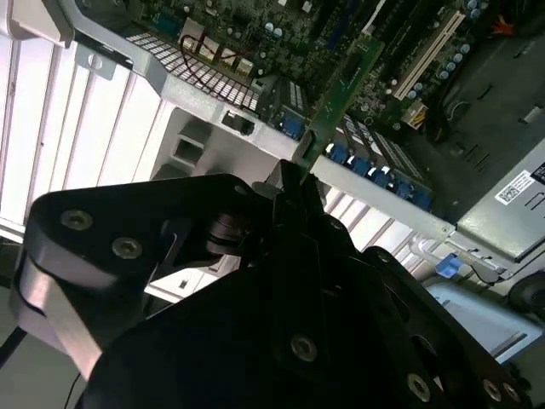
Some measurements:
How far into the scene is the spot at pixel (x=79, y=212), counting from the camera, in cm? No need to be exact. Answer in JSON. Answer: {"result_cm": 7}
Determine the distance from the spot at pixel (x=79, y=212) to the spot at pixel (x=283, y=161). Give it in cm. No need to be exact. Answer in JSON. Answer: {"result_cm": 10}
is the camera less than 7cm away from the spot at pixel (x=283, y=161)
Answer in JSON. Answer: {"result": false}
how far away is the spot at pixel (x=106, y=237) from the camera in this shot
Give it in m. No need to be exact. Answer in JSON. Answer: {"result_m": 0.07}
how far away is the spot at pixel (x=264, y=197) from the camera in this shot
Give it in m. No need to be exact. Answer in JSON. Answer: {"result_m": 0.12}
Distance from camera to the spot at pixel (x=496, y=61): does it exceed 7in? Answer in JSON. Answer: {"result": true}
